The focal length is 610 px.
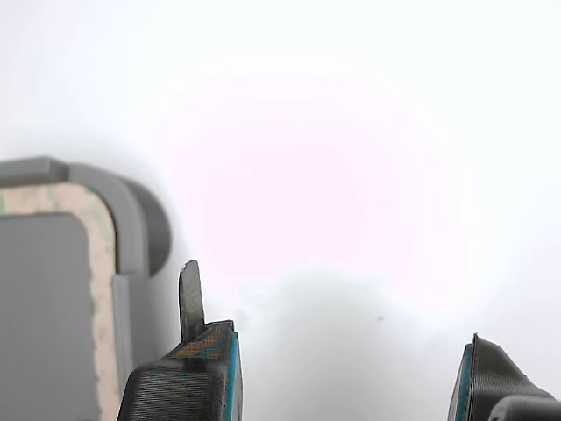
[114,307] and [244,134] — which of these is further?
[244,134]

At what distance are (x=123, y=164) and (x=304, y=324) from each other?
11.2 centimetres

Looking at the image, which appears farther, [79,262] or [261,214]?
[261,214]

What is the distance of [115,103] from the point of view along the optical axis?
272mm

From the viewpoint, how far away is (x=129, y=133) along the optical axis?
0.892 feet

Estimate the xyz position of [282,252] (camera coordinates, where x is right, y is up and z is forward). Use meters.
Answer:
(-0.003, -0.012, 0.271)

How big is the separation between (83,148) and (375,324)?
0.525ft

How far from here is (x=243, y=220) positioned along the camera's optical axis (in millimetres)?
271

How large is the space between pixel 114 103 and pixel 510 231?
0.196 m

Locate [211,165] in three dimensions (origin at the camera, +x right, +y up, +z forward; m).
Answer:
(-0.035, 0.027, 0.271)

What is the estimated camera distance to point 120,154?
27.2 cm

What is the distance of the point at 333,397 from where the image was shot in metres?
0.270

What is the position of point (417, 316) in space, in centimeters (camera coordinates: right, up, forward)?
(5.8, -4.2, 26.9)

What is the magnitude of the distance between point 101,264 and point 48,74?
119mm

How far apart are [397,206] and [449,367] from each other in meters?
0.080

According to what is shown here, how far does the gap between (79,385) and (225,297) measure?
82 mm

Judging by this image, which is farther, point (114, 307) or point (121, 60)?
point (121, 60)

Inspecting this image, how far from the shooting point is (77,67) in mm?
272

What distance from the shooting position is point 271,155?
0.270 metres

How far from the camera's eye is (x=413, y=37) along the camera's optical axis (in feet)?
0.873

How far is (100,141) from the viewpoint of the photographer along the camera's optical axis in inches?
10.72
